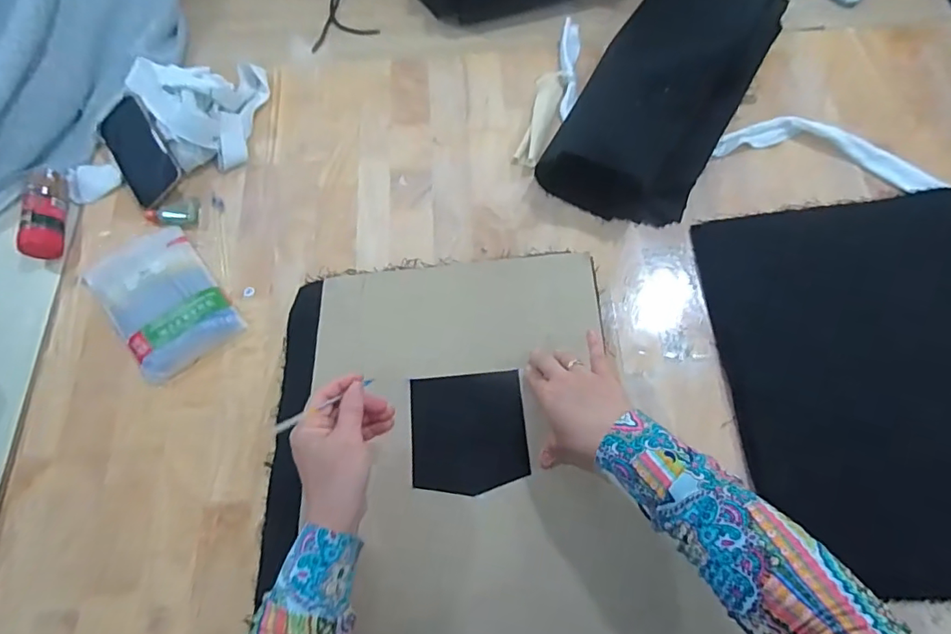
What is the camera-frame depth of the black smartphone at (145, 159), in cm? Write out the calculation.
Opposite edges: (113, 108), (165, 198)
Actual span parallel to the image plane ≈ 13.1 cm
Span in pixels = √((165 − 113)² + (198 − 108)²) = 104 px
Focal length ≈ 520 px
Depth = focal length × actual span / span in pixels = 520 × 13.1 / 104 = 65.5 cm
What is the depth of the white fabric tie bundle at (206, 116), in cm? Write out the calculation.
Opposite edges: (127, 92), (269, 92)
Actual span parallel to the image plane ≈ 18.5 cm
Span in pixels = 269 − 127 = 142 px
Depth = focal length × actual span / span in pixels = 520 × 18.5 / 142 = 67.7 cm
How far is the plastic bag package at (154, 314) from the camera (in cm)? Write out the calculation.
Opposite edges: (124, 245), (199, 357)
Actual span parallel to the image plane ≈ 15.7 cm
Span in pixels = √((199 − 124)² + (357 − 245)²) = 135 px
Depth = focal length × actual span / span in pixels = 520 × 15.7 / 135 = 60.5 cm
